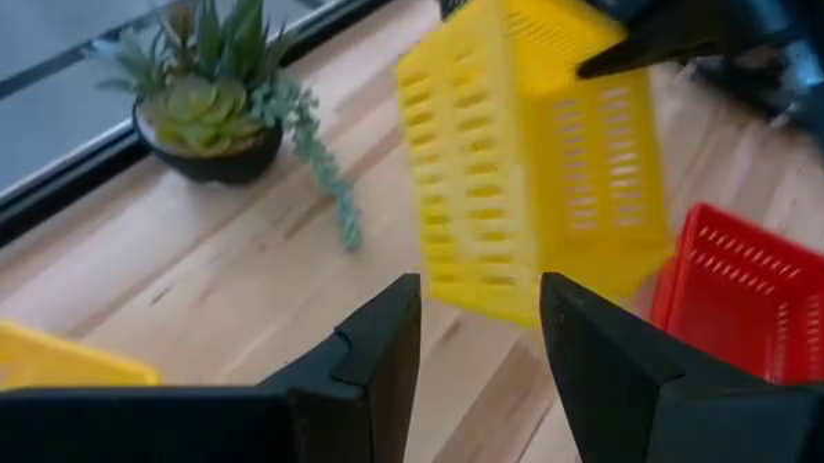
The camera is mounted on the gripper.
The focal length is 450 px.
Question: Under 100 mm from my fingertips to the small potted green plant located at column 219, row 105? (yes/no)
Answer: no

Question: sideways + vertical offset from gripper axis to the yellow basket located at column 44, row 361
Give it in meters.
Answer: left: 0.22, down: 0.09

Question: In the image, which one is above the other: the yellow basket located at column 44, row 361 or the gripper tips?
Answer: the gripper tips

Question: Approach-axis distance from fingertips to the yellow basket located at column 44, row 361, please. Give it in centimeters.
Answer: 9

